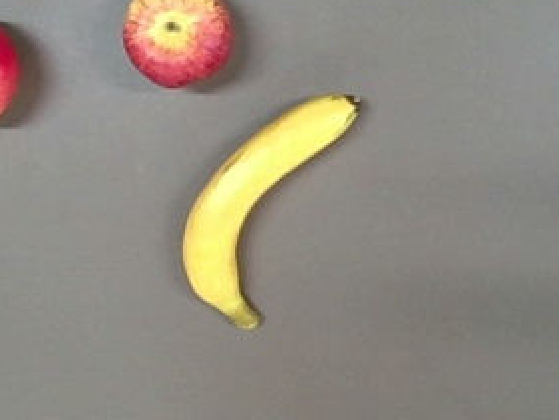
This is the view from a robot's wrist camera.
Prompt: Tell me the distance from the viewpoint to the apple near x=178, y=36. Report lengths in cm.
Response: I'd say 51.1 centimeters.

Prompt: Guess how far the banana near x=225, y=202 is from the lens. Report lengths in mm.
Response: It's about 552 millimeters away.

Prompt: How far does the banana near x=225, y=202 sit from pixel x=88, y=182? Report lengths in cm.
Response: Roughly 11.6 centimeters.

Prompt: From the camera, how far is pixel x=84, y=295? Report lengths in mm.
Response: Approximately 607 millimeters.

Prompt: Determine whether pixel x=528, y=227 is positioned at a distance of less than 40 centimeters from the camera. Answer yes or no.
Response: No.

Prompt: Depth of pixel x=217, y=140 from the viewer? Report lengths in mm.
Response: I'd estimate 583 millimeters.

